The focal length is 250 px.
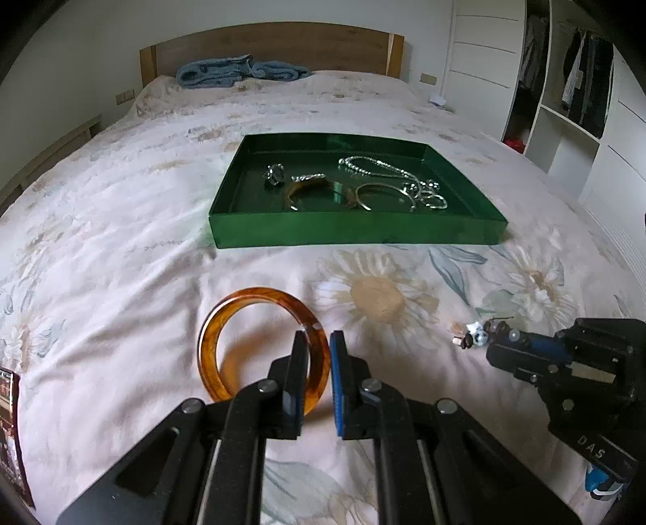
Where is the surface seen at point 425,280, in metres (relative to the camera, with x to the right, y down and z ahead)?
(0.085, 0.007, 0.188)

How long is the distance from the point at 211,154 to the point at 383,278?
33.0cm

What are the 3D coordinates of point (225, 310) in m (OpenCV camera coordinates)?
(-0.052, 0.021, 0.129)

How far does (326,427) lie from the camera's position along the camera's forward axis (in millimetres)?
116

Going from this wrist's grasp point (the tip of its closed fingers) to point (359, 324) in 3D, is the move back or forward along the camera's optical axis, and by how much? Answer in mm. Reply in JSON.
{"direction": "forward", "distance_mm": 27}

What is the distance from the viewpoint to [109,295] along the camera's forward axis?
154 millimetres

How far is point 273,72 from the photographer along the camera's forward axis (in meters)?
1.02

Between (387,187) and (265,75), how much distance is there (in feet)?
4.17

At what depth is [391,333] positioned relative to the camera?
15.4cm

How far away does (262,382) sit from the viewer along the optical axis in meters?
0.08

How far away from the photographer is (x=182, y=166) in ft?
1.01

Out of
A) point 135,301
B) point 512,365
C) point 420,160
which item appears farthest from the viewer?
point 420,160

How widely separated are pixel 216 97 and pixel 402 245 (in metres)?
1.25

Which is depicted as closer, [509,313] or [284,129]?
[509,313]

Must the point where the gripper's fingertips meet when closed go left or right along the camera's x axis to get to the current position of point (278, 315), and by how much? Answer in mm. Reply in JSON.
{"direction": "left", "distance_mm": 27}

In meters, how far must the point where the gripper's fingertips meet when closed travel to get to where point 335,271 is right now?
0.07

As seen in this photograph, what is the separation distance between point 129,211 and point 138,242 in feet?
0.26

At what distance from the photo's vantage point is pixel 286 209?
23.3 cm

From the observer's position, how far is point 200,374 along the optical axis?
119mm

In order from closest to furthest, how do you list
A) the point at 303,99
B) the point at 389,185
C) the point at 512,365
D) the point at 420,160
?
1. the point at 512,365
2. the point at 389,185
3. the point at 420,160
4. the point at 303,99

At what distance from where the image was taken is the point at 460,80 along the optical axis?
1.30m

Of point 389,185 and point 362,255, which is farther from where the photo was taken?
point 389,185

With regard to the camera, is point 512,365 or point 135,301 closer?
point 512,365

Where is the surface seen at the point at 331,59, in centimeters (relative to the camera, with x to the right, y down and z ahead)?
(7.8, -143.1, 121.6)

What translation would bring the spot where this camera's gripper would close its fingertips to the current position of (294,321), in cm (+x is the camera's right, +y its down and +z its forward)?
(-1.6, -0.3, 2.7)

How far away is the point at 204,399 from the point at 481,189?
16.92 inches

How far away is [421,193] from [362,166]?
0.306 ft
